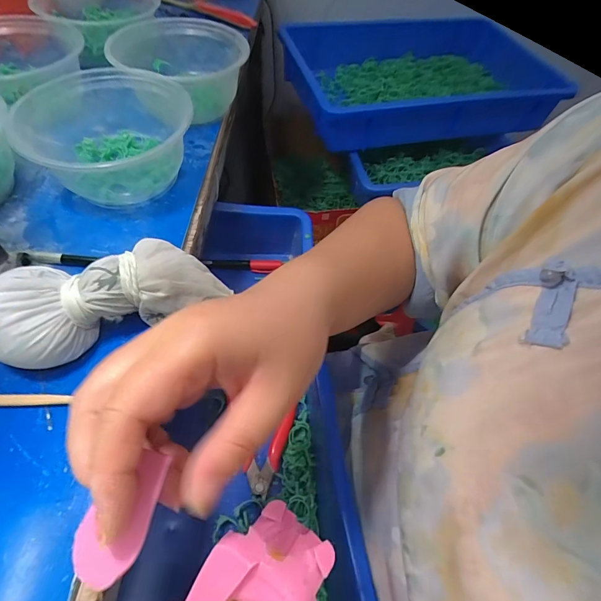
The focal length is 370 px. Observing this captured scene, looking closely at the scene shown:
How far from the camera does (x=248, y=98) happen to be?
0.804 m

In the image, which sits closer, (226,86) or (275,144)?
(226,86)

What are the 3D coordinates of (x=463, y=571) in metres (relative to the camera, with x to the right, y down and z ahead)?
(0.086, 0.142, 0.192)

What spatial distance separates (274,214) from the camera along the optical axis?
0.426 metres

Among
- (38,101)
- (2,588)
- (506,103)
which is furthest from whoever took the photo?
(506,103)

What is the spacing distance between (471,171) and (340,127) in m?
0.310

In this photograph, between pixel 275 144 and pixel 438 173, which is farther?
pixel 275 144

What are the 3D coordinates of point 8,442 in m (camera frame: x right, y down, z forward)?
(-0.165, 0.081, 0.208)

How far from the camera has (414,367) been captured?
35.4cm

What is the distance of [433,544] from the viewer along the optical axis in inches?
8.48

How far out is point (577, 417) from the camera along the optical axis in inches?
6.71

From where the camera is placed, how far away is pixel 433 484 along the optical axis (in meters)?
0.215

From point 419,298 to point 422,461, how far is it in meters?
0.144

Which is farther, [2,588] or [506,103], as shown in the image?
[506,103]

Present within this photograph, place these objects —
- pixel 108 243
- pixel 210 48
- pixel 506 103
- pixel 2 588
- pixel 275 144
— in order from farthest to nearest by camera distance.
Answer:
pixel 275 144, pixel 506 103, pixel 210 48, pixel 108 243, pixel 2 588

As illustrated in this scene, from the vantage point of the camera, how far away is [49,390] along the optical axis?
22.7 centimetres

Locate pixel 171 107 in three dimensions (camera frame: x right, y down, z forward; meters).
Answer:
(-0.116, -0.174, 0.330)

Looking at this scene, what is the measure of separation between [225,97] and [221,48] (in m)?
0.070

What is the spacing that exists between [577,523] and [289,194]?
2.142ft

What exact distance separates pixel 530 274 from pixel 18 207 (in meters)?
0.385

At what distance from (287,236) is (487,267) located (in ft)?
0.862

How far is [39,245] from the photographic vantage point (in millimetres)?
289

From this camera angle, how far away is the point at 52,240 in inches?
11.53
